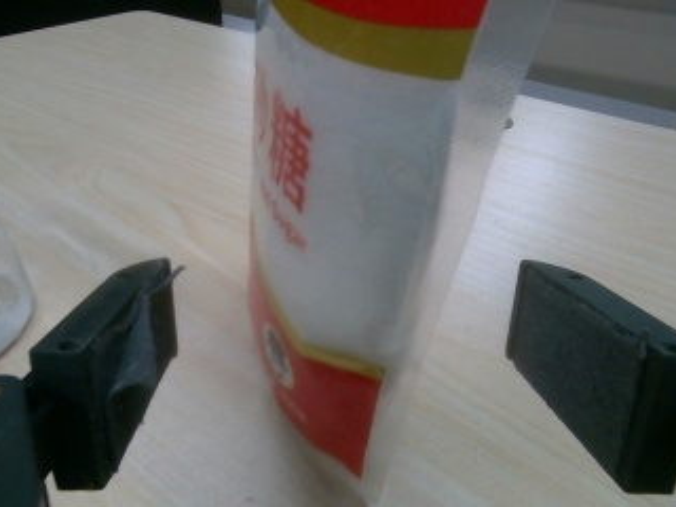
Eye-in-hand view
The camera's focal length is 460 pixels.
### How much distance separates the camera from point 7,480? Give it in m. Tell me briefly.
Measured from the camera, point 7,480 is 0.046 m away.

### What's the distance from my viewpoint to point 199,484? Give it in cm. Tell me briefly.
The distance between the lens and point 199,484 is 14.9 cm.

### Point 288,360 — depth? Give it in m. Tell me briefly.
Point 288,360 appears at a camera distance of 0.136 m.

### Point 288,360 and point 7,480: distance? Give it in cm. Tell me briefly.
From point 288,360 to point 7,480 it is 9.3 cm.

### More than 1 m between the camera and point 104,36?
nope

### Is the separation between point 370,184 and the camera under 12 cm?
yep

